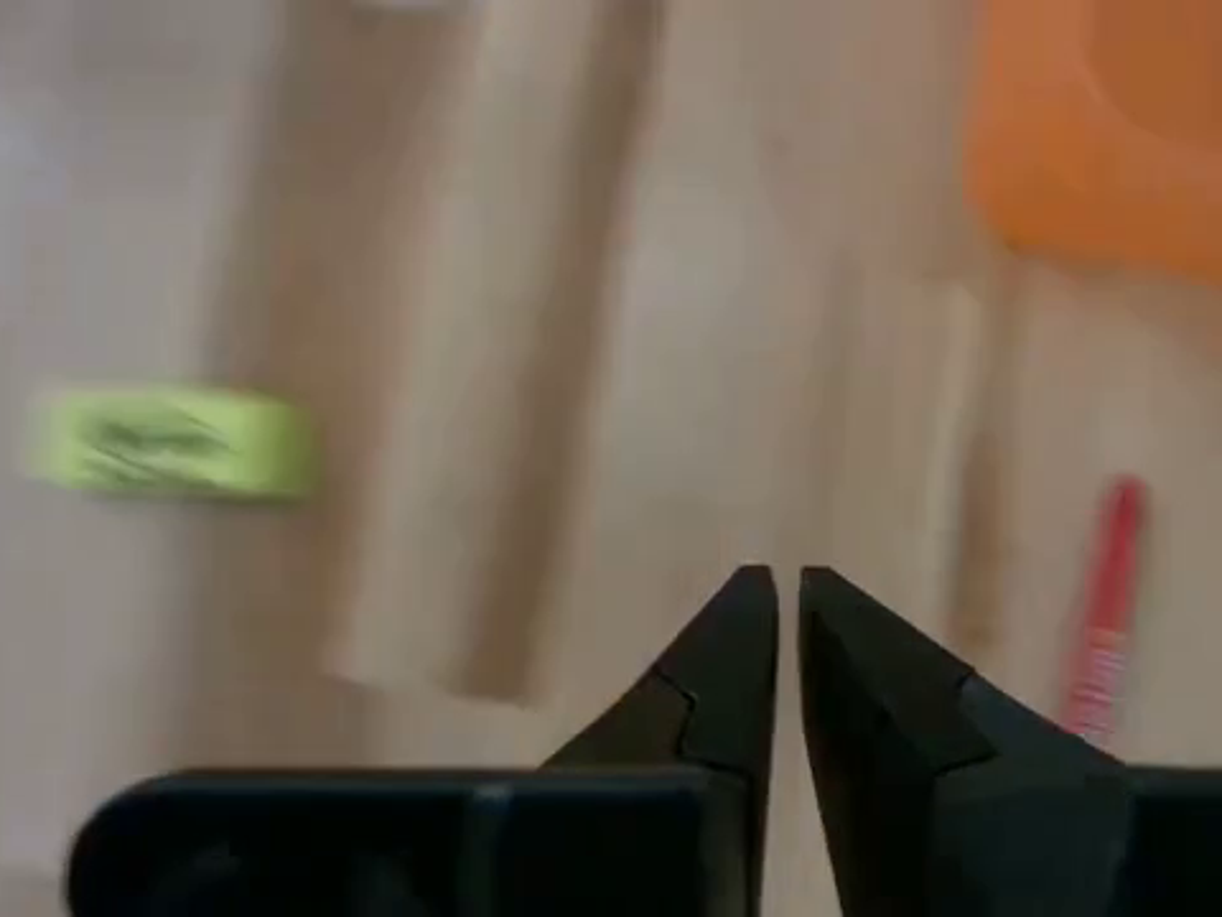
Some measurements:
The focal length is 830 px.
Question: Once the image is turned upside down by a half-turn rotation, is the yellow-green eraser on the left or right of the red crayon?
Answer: right

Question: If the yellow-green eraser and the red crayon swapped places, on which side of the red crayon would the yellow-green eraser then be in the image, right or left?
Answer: right

